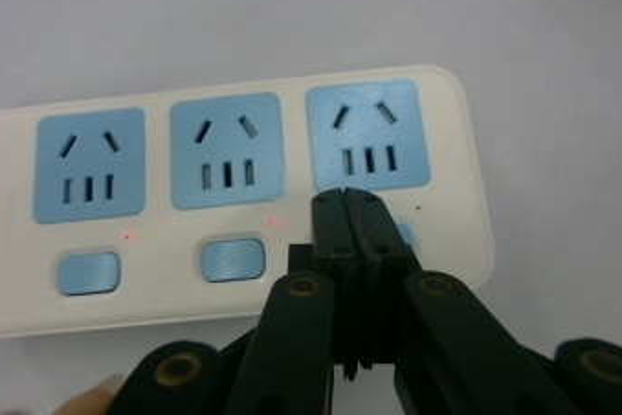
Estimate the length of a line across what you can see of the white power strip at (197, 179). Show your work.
True span ≈ 7.0 cm
Opposite edges: (188, 91), (212, 317)
Span in pixels = √((212 - 188)² + (317 - 91)²) = 227 px
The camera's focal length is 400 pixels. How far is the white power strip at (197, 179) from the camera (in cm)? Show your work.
Depth = focal length · true span / span in pixels = 400 · 7.0 / 227 = 12.3 cm
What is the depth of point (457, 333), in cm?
6.0
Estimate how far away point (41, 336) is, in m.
0.14
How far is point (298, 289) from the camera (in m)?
0.07
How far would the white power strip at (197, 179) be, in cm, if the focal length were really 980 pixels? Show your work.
Depth = focal length · true span / span in pixels = 980 · 7.0 / 227 = 30.2 cm
